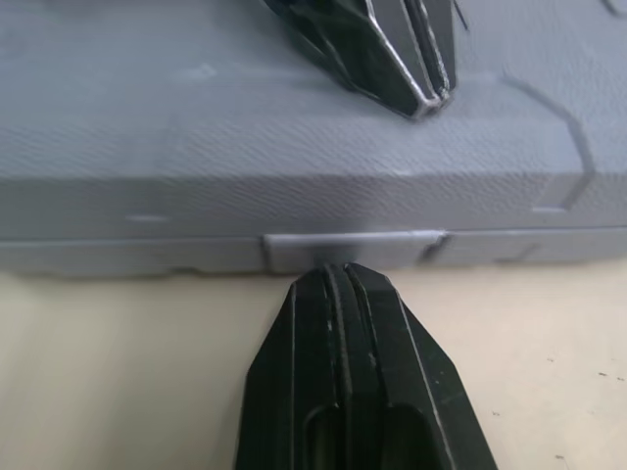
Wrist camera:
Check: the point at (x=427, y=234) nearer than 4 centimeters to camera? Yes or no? no
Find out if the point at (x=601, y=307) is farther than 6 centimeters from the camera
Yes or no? yes
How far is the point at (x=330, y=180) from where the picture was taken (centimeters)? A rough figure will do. Looks like 7 centimeters.
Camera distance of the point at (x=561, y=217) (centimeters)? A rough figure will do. I'd estimate 8 centimeters.
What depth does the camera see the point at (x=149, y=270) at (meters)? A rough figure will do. Approximately 0.09 meters.
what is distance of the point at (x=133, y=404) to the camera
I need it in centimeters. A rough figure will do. Its depth is about 8 centimeters.
